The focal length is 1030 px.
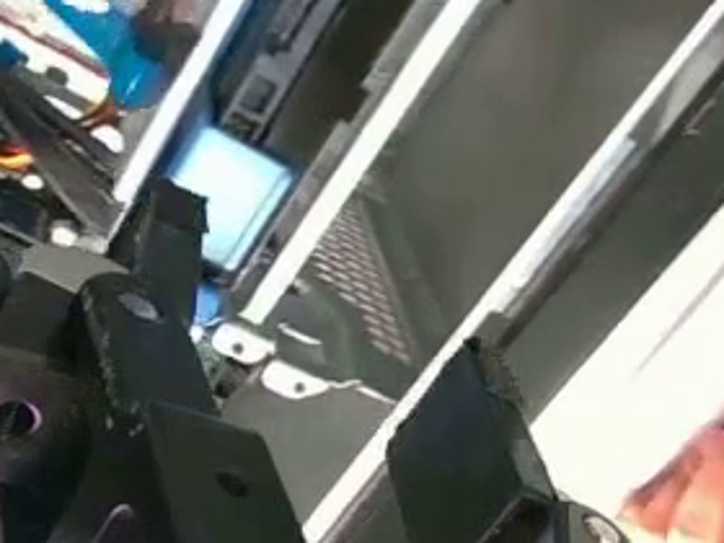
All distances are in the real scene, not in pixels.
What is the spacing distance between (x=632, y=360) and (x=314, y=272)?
217 millimetres

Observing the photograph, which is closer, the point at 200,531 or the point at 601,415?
the point at 200,531

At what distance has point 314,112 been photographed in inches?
8.54

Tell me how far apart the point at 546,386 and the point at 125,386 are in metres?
0.148

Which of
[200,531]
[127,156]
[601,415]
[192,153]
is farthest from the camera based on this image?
[601,415]

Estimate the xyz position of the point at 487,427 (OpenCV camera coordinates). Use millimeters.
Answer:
(17, 21, 139)

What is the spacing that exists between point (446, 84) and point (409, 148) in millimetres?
25

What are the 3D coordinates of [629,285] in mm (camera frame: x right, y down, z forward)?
(56, 3, 223)

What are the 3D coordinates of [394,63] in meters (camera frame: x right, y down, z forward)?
(0.006, -0.042, 0.215)

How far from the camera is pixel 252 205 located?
0.219 meters

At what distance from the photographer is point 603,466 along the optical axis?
483 mm

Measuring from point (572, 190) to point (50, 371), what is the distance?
0.140 m

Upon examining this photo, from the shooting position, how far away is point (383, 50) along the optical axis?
0.213 m

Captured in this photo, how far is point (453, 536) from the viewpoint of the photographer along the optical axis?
5.17 inches

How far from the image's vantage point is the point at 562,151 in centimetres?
26.7

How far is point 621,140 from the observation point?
0.214m

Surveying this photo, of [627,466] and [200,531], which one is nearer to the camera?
[200,531]

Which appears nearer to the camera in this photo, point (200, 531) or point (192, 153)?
point (200, 531)

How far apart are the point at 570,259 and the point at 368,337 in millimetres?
67

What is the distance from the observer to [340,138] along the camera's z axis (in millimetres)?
221

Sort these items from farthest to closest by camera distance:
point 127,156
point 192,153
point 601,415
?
point 601,415
point 127,156
point 192,153

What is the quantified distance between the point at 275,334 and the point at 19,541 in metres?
0.137

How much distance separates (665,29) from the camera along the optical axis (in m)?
0.242
